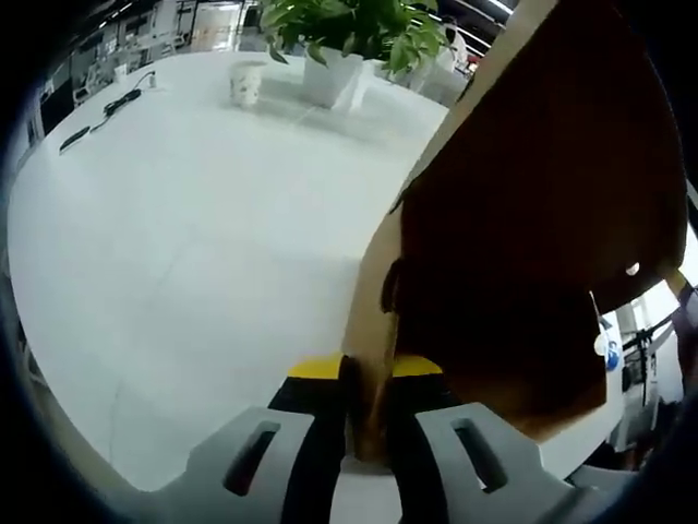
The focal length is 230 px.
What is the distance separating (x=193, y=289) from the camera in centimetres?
14.7

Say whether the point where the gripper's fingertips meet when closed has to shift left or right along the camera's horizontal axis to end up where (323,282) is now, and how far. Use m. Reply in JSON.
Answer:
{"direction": "left", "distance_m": 0.026}

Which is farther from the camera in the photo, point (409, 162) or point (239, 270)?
point (409, 162)

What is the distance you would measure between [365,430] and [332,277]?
5.28 inches

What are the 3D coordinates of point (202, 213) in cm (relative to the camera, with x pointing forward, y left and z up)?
(18.6, 15.2, 3.9)

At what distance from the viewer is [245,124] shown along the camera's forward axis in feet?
0.952

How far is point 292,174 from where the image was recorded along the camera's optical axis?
0.252m

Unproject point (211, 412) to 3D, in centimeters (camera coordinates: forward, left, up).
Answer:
(10.3, 9.9, -10.7)

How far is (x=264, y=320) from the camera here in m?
0.155

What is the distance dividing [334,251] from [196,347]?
0.143 metres

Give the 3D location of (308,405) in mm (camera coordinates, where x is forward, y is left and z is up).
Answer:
(63, 17, -50)

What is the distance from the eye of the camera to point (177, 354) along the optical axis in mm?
115

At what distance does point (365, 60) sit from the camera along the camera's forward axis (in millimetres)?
303

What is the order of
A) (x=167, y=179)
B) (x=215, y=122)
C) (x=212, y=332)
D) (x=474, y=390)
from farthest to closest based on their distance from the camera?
(x=215, y=122), (x=167, y=179), (x=474, y=390), (x=212, y=332)

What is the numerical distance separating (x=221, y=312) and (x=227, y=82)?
584mm

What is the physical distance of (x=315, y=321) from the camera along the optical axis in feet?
0.549

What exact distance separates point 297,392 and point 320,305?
0.108m

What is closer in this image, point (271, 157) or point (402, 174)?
point (271, 157)

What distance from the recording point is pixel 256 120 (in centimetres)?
30.4

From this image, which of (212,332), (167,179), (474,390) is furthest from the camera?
(167,179)

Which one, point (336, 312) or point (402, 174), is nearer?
point (336, 312)

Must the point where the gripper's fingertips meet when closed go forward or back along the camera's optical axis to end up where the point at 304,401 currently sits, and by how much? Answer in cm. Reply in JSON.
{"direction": "back", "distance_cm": 5.9}

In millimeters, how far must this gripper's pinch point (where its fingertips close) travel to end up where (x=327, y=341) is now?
45

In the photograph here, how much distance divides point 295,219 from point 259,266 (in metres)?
0.061

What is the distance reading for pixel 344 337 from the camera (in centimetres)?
16.6

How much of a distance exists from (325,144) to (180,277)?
26.0 centimetres

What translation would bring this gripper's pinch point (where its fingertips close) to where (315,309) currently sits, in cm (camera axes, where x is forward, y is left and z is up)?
(4.9, 3.1, 0.7)
